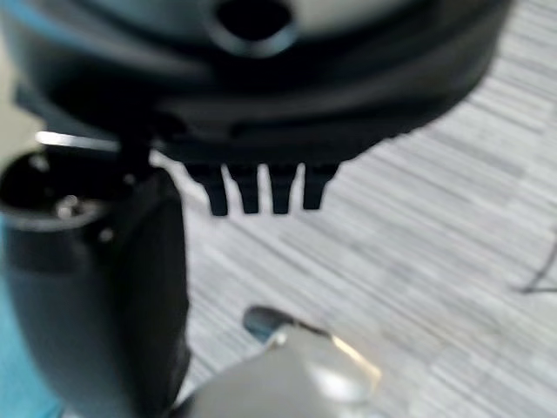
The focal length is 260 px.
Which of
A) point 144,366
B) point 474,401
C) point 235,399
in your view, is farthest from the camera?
point 474,401

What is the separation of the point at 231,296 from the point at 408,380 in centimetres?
41.4

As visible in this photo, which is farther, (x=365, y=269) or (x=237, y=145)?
(x=365, y=269)

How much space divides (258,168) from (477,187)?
0.704 metres

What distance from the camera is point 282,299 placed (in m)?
0.608

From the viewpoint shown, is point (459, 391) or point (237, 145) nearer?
point (237, 145)

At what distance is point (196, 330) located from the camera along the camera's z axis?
2.034ft

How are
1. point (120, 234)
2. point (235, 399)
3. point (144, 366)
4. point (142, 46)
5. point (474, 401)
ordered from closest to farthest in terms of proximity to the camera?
point (142, 46)
point (120, 234)
point (144, 366)
point (235, 399)
point (474, 401)

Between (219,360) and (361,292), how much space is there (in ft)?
1.161

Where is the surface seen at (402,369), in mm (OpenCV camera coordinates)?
(254, 308, 533)

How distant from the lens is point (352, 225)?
634 mm

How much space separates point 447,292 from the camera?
22.25 inches

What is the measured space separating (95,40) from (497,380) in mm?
748

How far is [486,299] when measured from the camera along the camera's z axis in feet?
1.810

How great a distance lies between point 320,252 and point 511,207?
0.444m

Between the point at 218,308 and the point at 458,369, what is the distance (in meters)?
0.521

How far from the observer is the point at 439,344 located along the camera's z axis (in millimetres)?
541

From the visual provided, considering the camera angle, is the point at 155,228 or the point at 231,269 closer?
the point at 155,228

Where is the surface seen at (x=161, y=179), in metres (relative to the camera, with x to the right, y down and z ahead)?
(-0.034, -0.011, 0.076)

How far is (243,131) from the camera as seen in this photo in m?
0.063

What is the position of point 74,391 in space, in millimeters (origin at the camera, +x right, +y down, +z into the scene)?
(-73, 62, 94)

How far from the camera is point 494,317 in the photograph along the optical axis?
541 millimetres

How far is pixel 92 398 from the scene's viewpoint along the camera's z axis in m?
0.095
